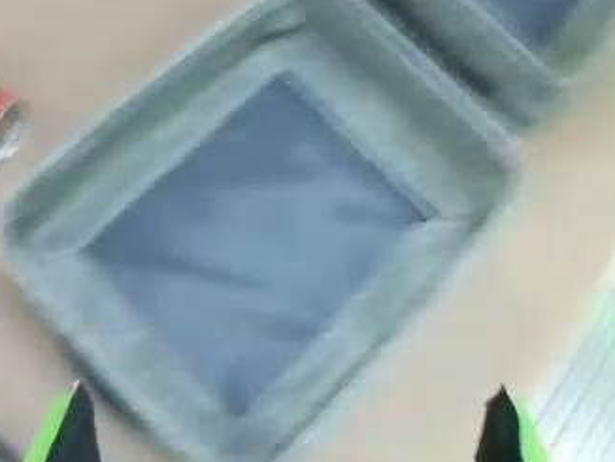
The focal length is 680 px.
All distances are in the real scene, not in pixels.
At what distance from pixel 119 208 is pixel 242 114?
0.12 m

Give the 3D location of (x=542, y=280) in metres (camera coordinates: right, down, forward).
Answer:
(0.189, 0.039, 0.528)

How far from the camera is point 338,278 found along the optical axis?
1.570 feet

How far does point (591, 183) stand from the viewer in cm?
56.9

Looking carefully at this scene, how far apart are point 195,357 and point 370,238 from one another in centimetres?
15.1

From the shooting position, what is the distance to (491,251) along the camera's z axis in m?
0.52

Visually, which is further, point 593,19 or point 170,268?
point 593,19

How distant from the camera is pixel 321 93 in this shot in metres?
0.52

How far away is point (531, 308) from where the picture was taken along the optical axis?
0.52 m

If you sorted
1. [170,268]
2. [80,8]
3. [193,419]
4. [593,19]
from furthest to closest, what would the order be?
[593,19], [80,8], [170,268], [193,419]

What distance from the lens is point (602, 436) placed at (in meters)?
0.66

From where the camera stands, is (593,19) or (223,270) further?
(593,19)

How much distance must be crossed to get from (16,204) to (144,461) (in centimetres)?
18.1

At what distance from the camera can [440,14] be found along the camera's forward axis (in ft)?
1.66

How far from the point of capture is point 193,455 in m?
0.35

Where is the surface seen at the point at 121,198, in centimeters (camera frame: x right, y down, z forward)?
(-12.7, -2.2, 45.7)

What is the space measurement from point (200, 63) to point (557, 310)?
0.33 meters

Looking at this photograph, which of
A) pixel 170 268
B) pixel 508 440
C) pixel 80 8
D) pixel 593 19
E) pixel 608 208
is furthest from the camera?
pixel 593 19

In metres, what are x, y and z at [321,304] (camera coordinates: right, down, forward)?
(0.010, 0.050, 0.470)

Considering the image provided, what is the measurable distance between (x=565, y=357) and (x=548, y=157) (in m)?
0.23

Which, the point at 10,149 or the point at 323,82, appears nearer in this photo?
the point at 10,149

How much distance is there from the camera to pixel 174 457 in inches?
16.49

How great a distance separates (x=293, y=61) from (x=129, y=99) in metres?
0.16
